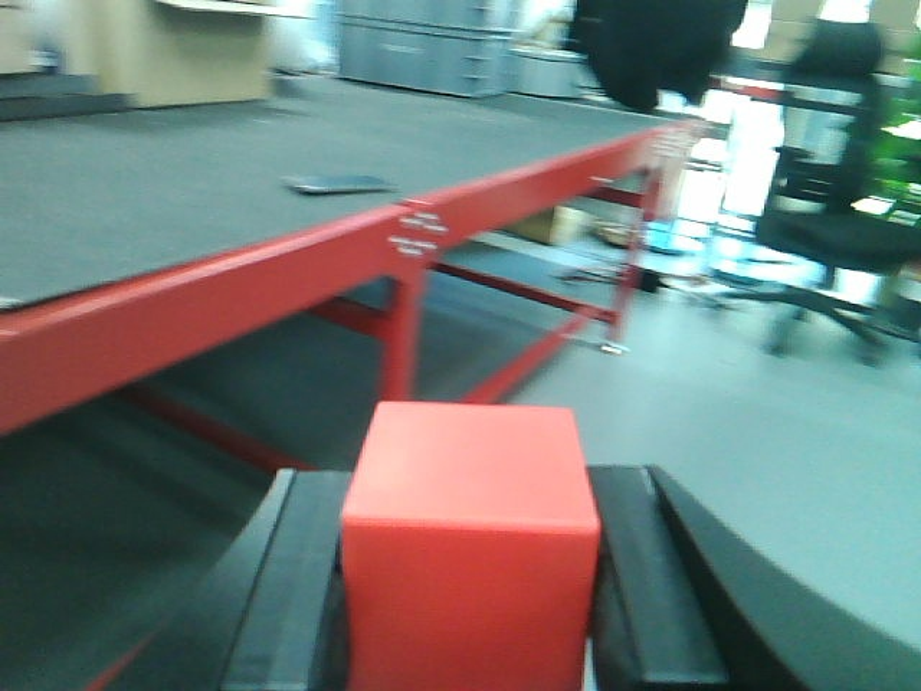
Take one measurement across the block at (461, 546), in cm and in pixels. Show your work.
True size ≈ 3.3 cm
Edge pixels: (341, 546), (597, 546)
Apparent size = 597 − 341 = 256 px
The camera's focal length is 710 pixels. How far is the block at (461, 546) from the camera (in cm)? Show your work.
Distance = focal length × true size / apparent size = 710 × 3.3 / 256 = 9.2 cm
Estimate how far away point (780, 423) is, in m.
2.154
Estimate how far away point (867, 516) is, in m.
1.781
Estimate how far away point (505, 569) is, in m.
0.093
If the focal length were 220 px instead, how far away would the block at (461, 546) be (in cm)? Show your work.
Distance = focal length × true size / apparent size = 220 × 3.3 / 256 = 2.8 cm
